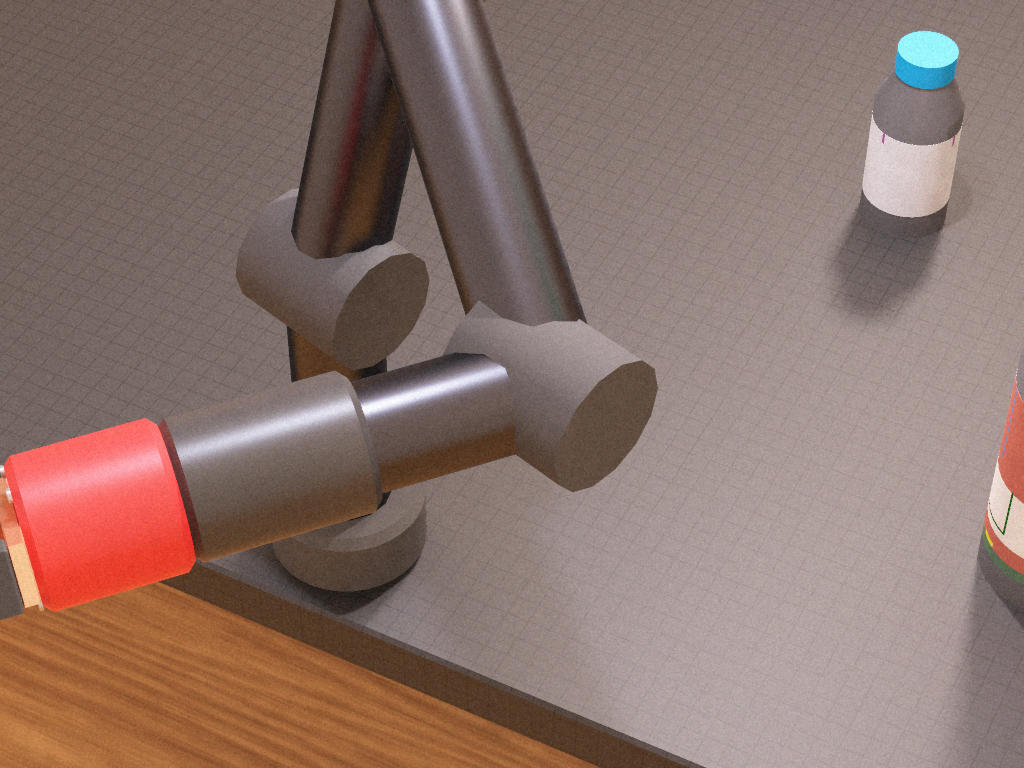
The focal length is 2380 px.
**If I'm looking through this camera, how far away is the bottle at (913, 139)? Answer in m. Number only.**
1.193

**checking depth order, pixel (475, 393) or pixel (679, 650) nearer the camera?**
pixel (475, 393)

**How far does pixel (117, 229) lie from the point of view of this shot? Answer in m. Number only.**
1.242

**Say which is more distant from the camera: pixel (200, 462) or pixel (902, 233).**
pixel (902, 233)

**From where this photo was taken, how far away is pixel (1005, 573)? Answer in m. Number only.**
1.058

